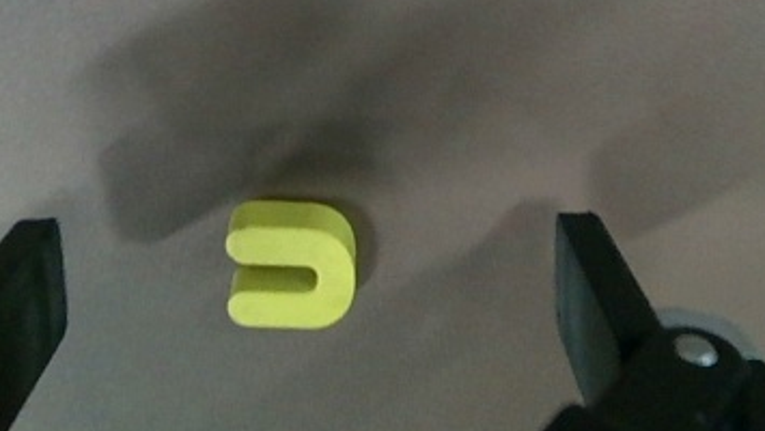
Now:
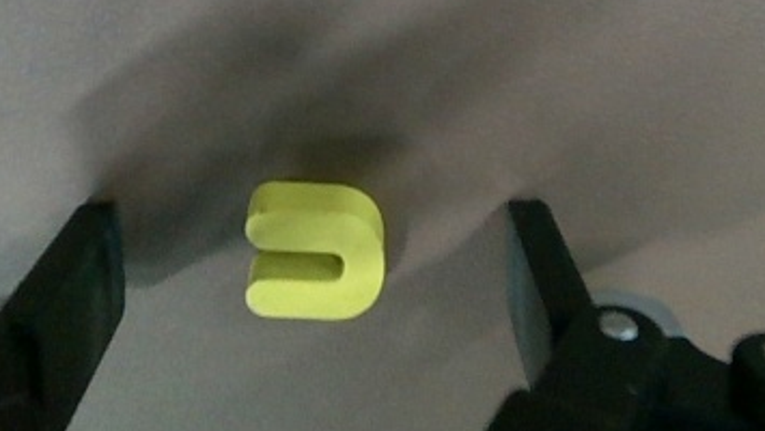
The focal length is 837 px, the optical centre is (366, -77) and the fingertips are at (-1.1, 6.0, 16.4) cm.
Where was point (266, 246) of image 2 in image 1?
[245, 260]
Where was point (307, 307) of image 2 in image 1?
[285, 316]
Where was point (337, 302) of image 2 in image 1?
[313, 312]
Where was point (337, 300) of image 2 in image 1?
[313, 310]
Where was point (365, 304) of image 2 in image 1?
[339, 313]
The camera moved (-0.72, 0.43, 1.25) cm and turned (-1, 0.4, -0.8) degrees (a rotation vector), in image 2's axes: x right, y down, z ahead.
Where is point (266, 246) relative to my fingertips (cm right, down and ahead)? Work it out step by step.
Match in image 1: (245, 260)
Lens distortion: small
Without the rotation = (245, 260) rotated by (1, -0.4, 0.8) degrees = (235, 242)
Shift in x = 235 − 266 = -31 px
Pixels from centre = 235 − 366 = -131 px
Depth = (focal length × move right − pixels from centre × move ahead) / shift = (837 × (-0.72) − (-131) × 1.25) / (-31) = (-602.64 − (-163.75)) / (-31) = -438.89 / (-31) = 14.2 cm
Right of the camera = (x − centre x) × depth / focal length = (266 − 366) × 14.2 / 837 = -1.7 cm
Down from the camera = (y − centre y) × depth / focal length = (246 − (-77)) × 14.2 / 837 = 5.5 cm
Offset = (right, down, depth) − fingertips = (-1.7, 5.5, 14.2) − (-1.1, 6.0, 16.4) = (-0.6, -0.5, -2.2) cm
Between the fingers? yes
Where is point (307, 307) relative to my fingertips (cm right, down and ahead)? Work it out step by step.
Match in image 1: (285, 316)
Lens distortion: small
Without the rotation = (285, 316) rotated by (1, -0.4, 0.8) degrees = (274, 297)
Shift in x = 274 − 307 = -33 px
Pixels from centre = 274 − 366 = -92 px
Depth = (focal length × move right − pixels from centre × move ahead) / shift = (837 × (-0.72) − (-92) × 1.25) / (-33) = (-602.64 − (-115)) / (-33) = -487.64 / (-33) = 14.8 cm
Right of the camera = (x − centre x) × depth / focal length = (307 − 366) × 14.8 / 837 = -1.0 cm
Down from the camera = (y − centre y) × depth / focal length = (307 − (-77)) × 14.8 / 837 = 6.8 cm
Offset = (right, down, depth) − fingertips = (-1.0, 6.8, 14.8) − (-1.1, 6.0, 16.4) = (0.1, 0.8, -1.6) cm
Between the fingers? yes
